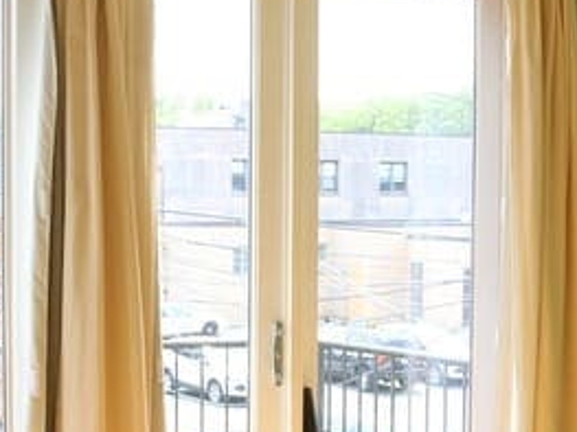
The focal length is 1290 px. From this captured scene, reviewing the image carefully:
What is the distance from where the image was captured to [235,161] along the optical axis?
3.97 metres

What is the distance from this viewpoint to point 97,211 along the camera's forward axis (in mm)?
3460

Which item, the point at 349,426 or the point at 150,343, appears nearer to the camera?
the point at 150,343

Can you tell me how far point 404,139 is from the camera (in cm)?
431

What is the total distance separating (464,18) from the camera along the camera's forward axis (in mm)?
4445

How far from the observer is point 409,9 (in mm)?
4324

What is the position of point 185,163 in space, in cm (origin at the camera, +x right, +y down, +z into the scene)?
(-31, -16, 388)

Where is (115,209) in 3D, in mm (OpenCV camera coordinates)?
(-476, -18, 3529)

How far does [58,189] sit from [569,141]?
1.86 m

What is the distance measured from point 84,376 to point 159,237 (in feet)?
1.69

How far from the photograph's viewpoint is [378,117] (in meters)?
4.24

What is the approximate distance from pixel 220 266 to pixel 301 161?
42 cm

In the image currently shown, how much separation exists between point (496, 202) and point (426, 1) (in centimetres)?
73

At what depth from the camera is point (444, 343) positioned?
174 inches

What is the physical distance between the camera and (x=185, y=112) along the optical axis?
152 inches

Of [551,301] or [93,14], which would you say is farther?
[551,301]

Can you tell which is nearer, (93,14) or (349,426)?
(93,14)

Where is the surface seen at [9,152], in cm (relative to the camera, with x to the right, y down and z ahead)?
(-77, -18, 358)

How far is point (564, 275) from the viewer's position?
175 inches

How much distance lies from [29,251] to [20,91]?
1.47 feet

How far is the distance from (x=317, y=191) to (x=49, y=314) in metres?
1.03
